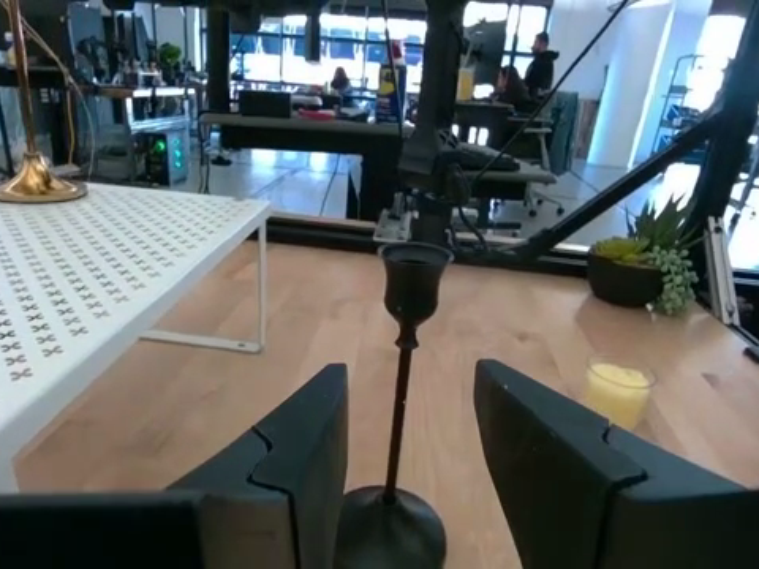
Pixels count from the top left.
To get farther from the yellow cup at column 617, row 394, which way should the gripper slide sideways in the camera's view, right or left?
A) right B) left
B
If x were measured rightward from the left edge, which of the yellow cup and the image centre would have the higher x, the object or the centre?
A) the object B) the centre
A
